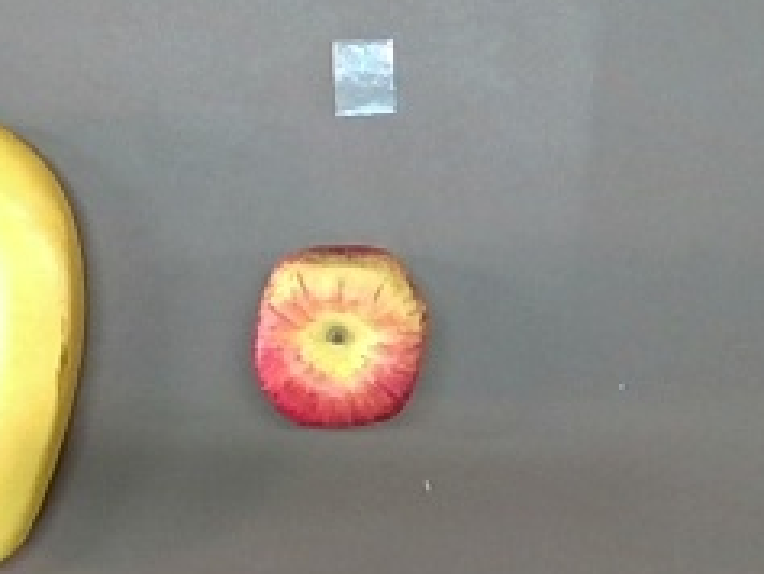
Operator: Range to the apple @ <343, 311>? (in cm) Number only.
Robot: 44.9
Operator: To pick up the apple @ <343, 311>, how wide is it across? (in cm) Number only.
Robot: 6.0
